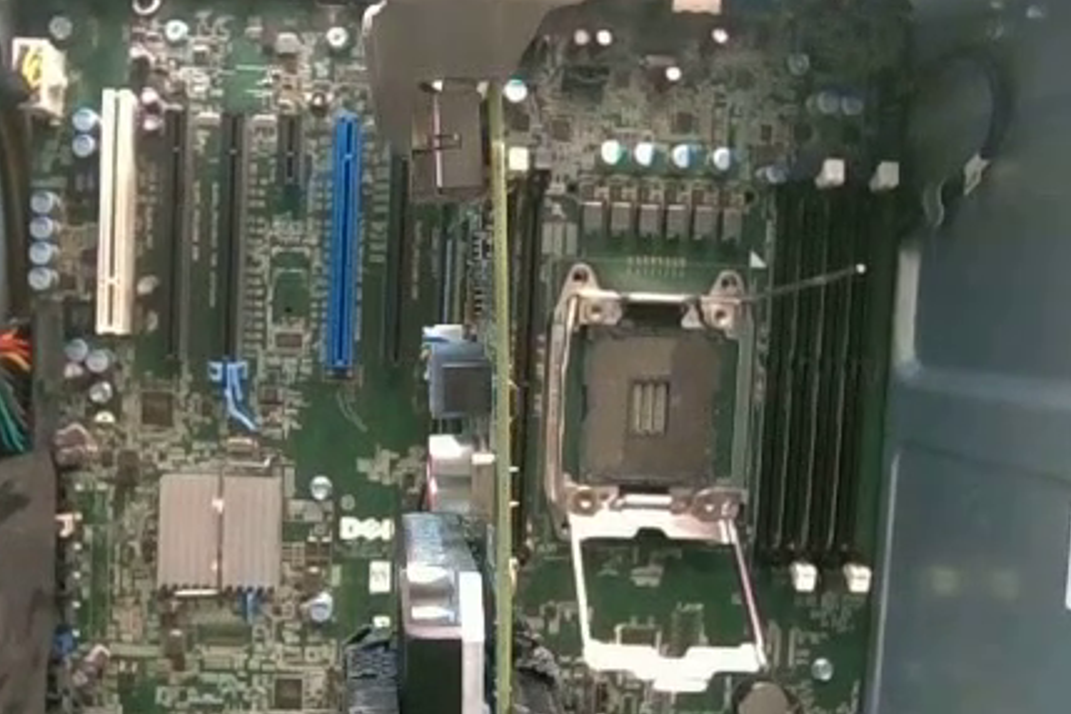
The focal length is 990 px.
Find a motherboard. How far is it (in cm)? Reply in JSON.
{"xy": [253, 415], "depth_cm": 36.5}
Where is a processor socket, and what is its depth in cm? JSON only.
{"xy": [647, 405], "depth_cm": 36.7}
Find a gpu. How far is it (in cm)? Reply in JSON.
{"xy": [450, 687], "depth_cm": 12.3}
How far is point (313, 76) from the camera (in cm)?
35.9
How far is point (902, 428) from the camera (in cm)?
36.2
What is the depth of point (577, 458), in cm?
36.8
